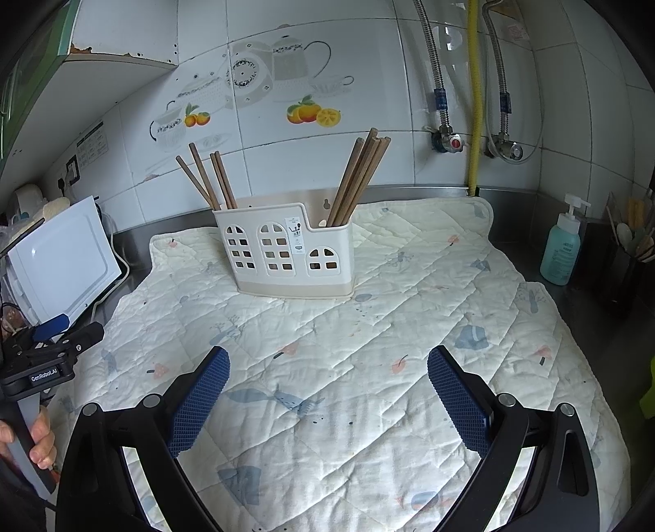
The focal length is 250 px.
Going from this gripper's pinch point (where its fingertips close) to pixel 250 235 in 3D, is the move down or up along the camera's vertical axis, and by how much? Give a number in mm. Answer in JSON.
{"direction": "up", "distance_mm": 96}

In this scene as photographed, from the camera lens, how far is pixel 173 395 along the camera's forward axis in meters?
0.068

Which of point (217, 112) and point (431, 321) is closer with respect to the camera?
point (431, 321)

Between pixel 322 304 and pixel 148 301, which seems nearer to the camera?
pixel 322 304

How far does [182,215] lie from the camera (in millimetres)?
500

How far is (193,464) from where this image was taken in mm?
163

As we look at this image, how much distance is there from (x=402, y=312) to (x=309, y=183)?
1.020ft

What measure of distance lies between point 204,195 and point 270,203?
0.103m

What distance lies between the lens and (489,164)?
1.334ft

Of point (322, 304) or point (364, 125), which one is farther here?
point (364, 125)

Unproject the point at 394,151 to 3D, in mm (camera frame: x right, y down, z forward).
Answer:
(129, -242, 426)

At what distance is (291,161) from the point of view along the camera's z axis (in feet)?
1.482

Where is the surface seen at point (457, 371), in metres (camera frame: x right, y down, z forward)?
(0.050, 0.036, 0.083)

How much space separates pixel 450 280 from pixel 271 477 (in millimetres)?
351

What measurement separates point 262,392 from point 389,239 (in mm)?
359

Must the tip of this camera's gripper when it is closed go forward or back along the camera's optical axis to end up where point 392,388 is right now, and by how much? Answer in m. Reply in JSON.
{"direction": "forward", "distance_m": 0.095}

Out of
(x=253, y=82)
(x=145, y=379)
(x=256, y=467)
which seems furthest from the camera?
(x=253, y=82)

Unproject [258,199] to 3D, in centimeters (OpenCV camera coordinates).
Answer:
(-10.6, -12.3, 37.1)

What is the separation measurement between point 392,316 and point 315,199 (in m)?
0.194

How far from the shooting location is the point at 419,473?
0.145 m

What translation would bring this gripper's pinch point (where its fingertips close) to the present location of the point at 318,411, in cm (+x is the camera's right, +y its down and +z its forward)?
(-0.9, 8.8, 8.4)

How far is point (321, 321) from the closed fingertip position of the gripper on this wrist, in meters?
0.194

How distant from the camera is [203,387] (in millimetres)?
81

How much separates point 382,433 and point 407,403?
39 mm

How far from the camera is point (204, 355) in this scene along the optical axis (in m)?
0.287

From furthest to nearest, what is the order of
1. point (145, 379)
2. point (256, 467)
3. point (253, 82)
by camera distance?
point (253, 82) → point (145, 379) → point (256, 467)

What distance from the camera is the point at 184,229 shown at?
0.513m
